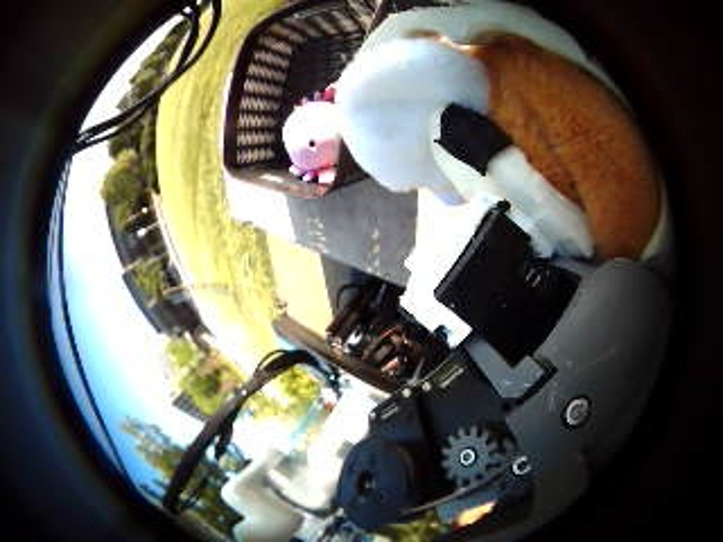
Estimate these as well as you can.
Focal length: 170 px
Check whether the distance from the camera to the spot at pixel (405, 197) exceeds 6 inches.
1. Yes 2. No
1
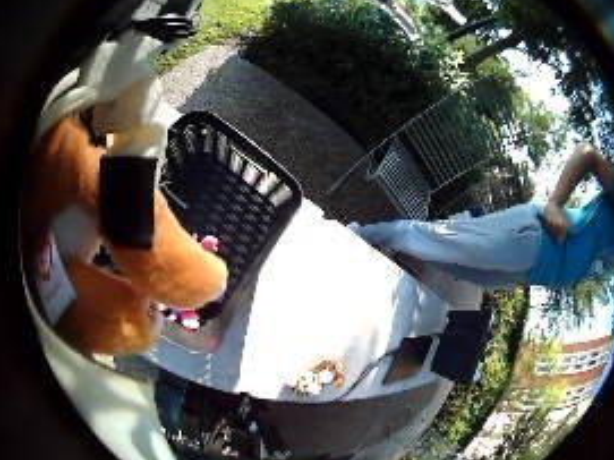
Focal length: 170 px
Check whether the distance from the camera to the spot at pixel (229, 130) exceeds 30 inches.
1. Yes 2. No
2
